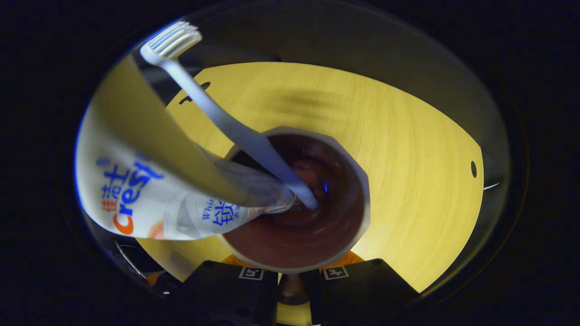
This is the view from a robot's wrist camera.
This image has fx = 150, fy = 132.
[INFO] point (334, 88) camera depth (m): 0.25
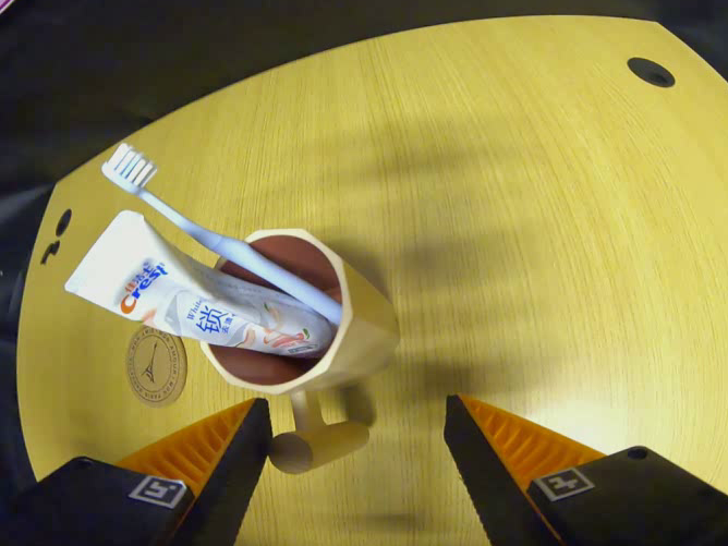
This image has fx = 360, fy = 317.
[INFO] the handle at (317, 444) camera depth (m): 0.13
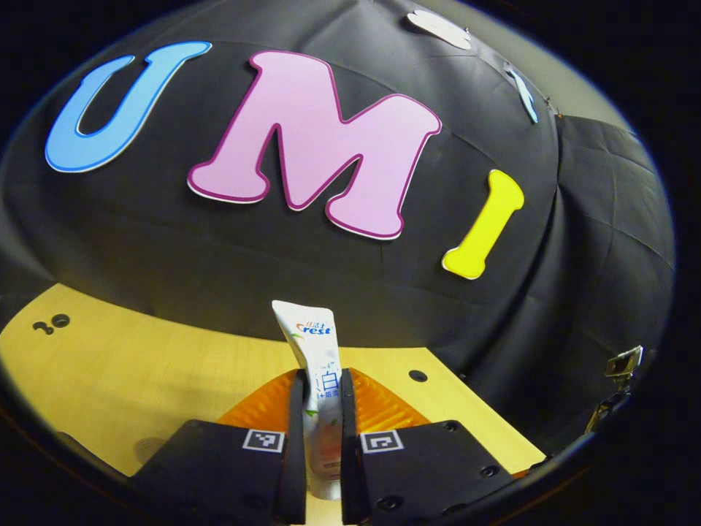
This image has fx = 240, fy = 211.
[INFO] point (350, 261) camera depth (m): 0.42
